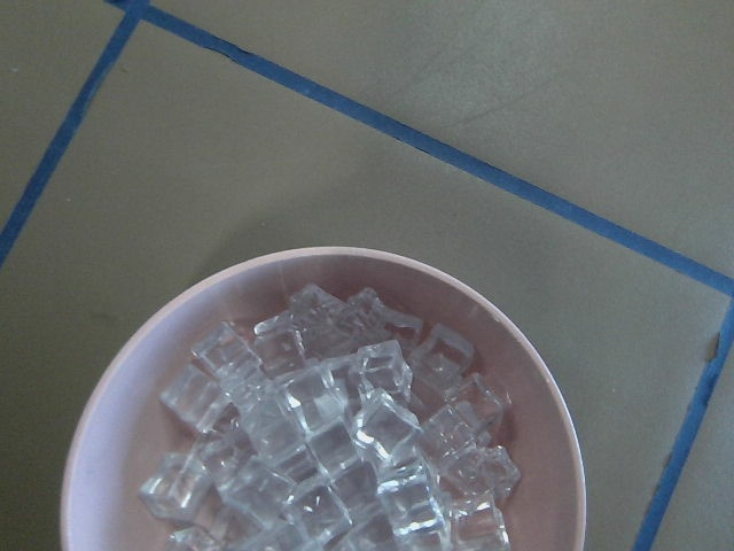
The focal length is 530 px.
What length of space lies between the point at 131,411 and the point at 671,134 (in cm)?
33.9

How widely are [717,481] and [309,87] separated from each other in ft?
1.106

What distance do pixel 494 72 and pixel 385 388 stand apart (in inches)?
8.03

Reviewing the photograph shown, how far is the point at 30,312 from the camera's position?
302 millimetres

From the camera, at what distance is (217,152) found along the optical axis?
0.314 m

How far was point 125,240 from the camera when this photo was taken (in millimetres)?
307

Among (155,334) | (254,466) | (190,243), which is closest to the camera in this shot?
(155,334)

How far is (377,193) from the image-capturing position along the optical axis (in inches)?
12.44

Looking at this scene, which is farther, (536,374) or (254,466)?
(254,466)

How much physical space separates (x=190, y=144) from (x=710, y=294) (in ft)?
1.065

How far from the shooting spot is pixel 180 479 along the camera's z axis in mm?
253

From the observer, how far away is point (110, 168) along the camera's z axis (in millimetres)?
310

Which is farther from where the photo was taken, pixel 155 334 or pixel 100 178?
pixel 100 178

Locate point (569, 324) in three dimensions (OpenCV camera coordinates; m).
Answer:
(0.119, 0.030, 0.315)

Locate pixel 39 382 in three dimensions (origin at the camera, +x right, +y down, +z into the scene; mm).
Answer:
(-186, 62, 299)

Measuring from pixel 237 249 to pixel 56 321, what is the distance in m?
0.110

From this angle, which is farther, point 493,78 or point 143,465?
point 493,78

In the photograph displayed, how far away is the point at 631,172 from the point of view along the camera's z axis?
1.063 feet

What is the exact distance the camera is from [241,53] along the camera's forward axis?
1.047ft

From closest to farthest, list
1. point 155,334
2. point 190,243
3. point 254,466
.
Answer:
point 155,334, point 254,466, point 190,243

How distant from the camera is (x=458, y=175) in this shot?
319 mm

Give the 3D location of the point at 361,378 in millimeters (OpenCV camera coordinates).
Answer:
(-3, 50, 252)

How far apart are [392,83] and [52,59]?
0.203m
